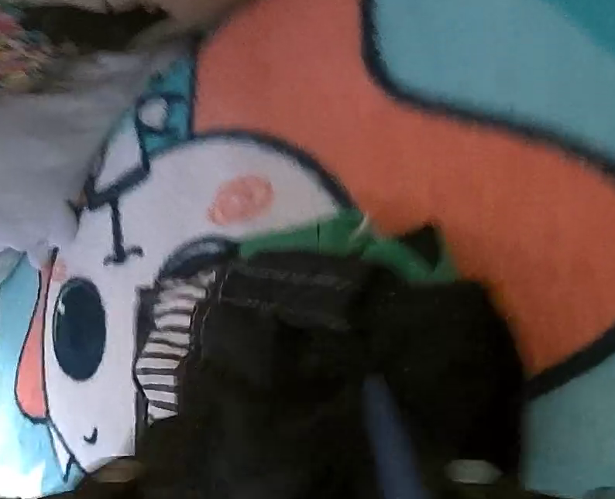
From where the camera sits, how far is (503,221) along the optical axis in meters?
0.15

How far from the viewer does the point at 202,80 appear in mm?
278

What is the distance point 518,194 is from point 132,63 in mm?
268

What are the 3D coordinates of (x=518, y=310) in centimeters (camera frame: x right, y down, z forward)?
(6.8, 2.0, 14.2)

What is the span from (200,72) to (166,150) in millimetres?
54

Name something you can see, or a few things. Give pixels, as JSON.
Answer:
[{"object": "pants", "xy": [298, 403]}]

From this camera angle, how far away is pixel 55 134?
0.32 meters

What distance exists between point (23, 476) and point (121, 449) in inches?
9.32

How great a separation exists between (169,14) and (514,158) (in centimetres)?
20.3

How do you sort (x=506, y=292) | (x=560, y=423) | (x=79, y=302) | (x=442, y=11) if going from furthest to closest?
(x=79, y=302) → (x=442, y=11) → (x=506, y=292) → (x=560, y=423)

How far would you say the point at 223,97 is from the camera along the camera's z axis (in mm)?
260

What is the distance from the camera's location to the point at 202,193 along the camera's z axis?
0.842 feet

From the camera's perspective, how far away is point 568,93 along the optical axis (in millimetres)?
141

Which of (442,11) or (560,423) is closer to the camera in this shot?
(560,423)

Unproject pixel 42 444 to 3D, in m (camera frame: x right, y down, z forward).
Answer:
(-0.237, 0.176, 0.355)

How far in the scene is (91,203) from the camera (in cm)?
35.6

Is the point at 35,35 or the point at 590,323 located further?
the point at 35,35

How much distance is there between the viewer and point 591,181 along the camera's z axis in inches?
5.23
